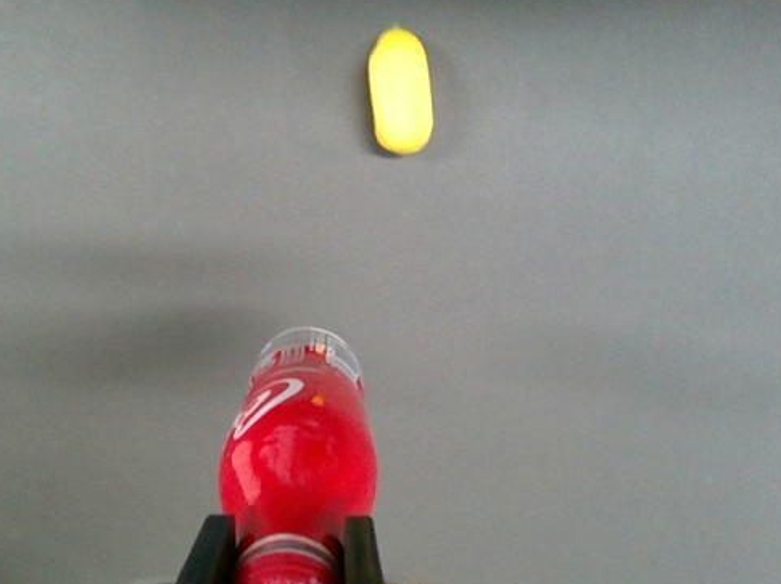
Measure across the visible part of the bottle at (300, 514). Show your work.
Actual size ≈ 3.8 cm
Opposite edges: (231, 514), (367, 514)
Apparent size = 367 − 231 = 136 px
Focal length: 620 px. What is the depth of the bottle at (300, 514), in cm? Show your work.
Depth = focal length × actual size / apparent size = 620 × 3.8 / 136 = 17.3 cm
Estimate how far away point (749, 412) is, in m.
0.574
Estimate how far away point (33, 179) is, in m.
0.511
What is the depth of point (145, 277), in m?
0.538
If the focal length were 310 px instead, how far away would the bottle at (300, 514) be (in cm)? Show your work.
Depth = focal length × actual size / apparent size = 310 × 3.8 / 136 = 8.7 cm
